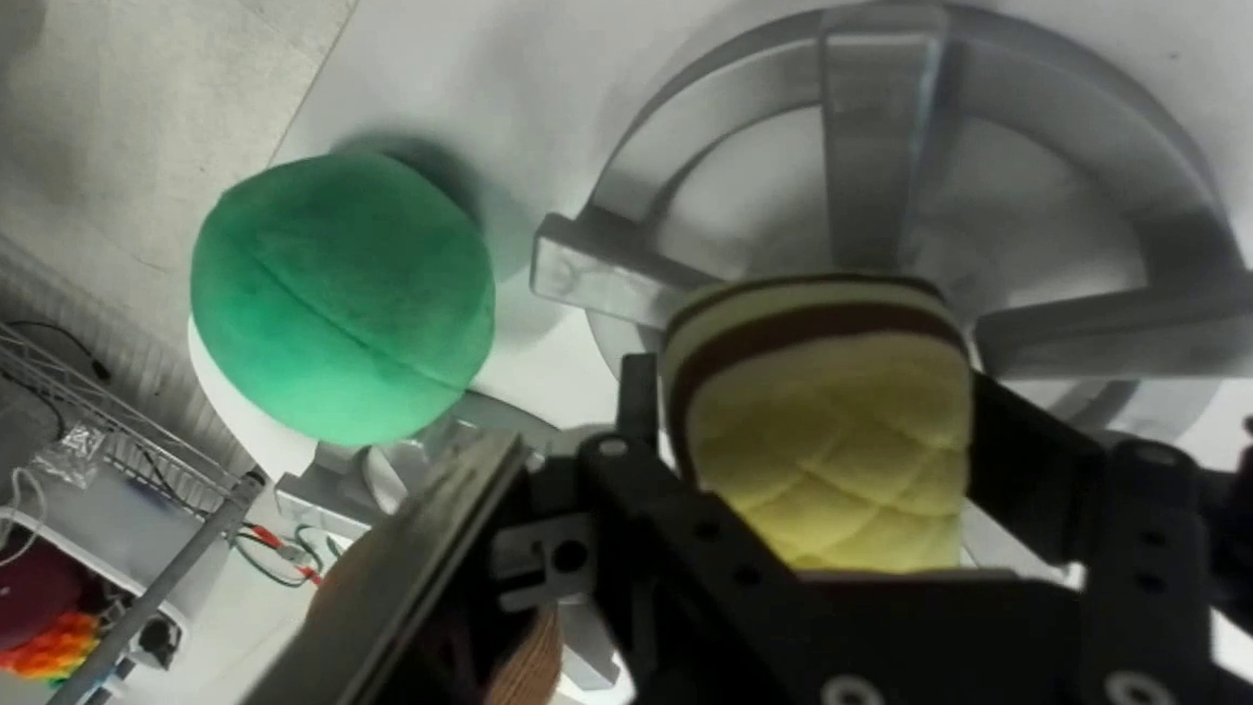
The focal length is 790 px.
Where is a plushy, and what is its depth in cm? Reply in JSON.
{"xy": [839, 435], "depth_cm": 12.6}
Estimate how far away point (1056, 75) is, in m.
0.132
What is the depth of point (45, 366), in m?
1.167
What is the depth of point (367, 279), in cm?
16.6
